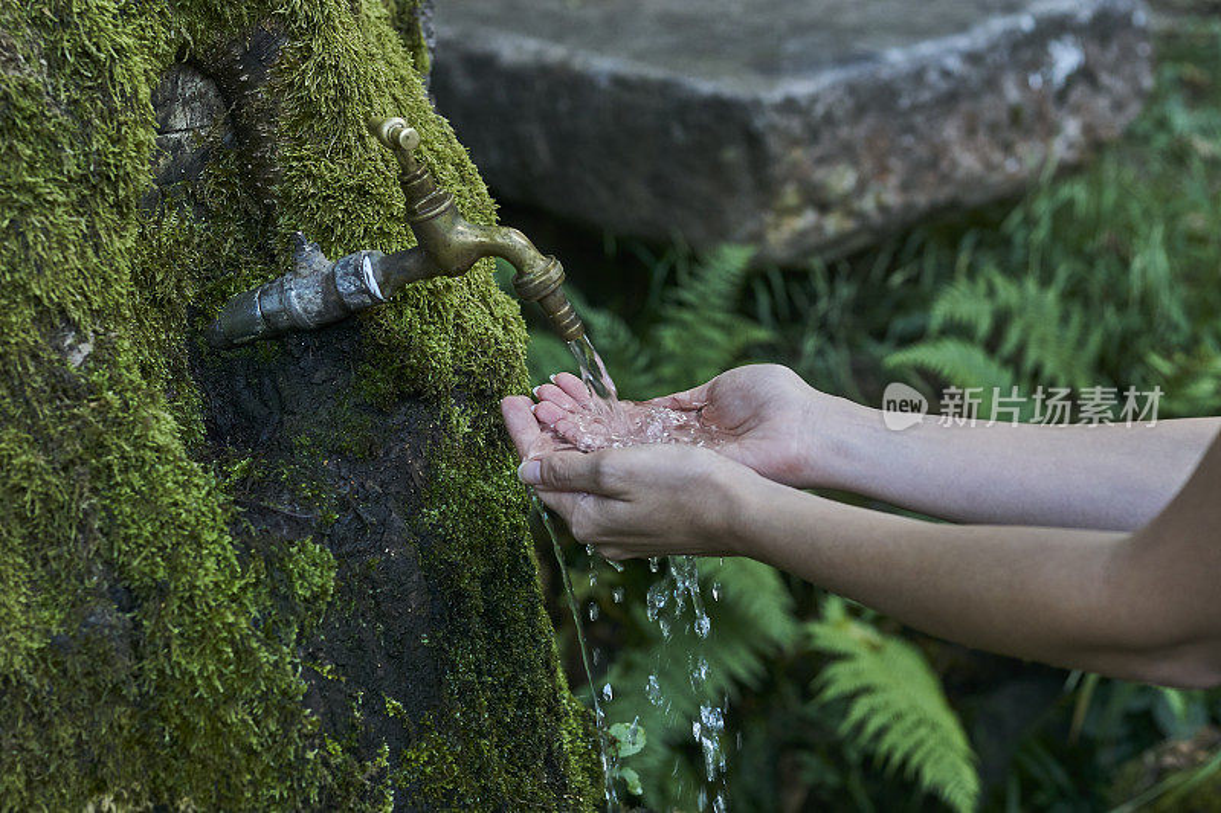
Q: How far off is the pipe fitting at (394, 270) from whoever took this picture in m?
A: 0.946 metres.
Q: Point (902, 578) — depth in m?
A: 0.905 metres.
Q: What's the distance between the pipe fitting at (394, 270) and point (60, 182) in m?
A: 0.179 metres.
